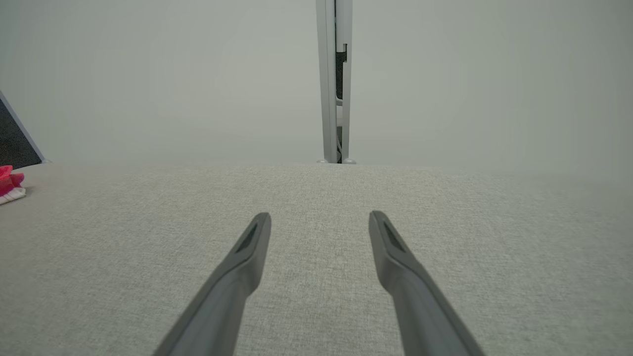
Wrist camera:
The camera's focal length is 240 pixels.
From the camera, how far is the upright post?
Its depth is about 548 mm.
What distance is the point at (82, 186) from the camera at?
That's 319 mm.
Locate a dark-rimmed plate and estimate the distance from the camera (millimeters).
I can't answer that: there isn't a dark-rimmed plate in the photo.
